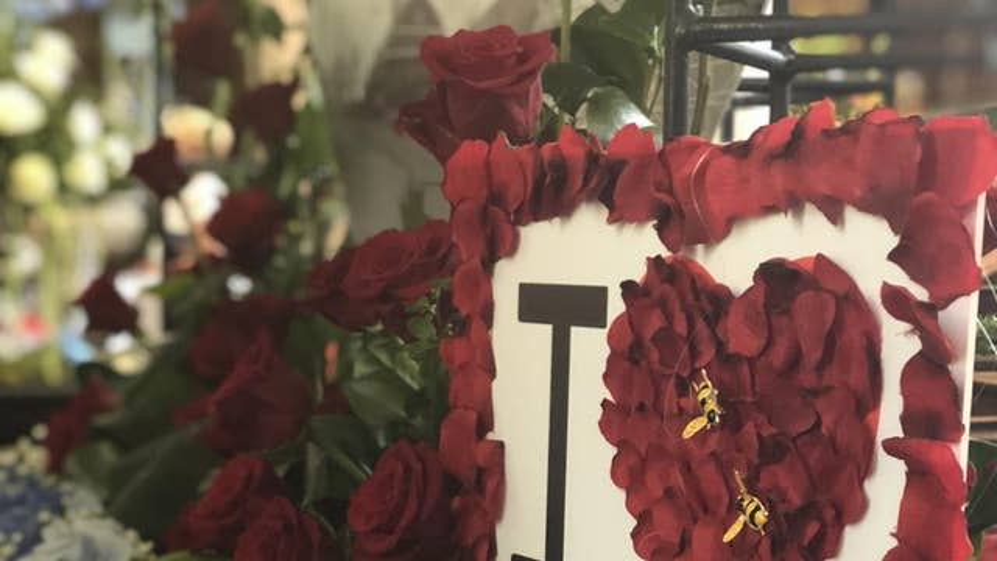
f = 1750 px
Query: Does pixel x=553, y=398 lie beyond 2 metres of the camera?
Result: no
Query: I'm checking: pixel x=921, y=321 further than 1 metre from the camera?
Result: no
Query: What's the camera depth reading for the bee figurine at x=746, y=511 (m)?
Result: Its depth is about 0.646 metres.
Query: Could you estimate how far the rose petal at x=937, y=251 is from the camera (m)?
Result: It's 0.598 metres away.
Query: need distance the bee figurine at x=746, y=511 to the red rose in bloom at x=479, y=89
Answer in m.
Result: I get 0.210 metres.
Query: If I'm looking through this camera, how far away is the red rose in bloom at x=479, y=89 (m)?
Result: It's roughly 0.729 metres from the lens.
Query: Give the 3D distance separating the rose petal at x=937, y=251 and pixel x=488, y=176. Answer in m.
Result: About 0.200 metres.
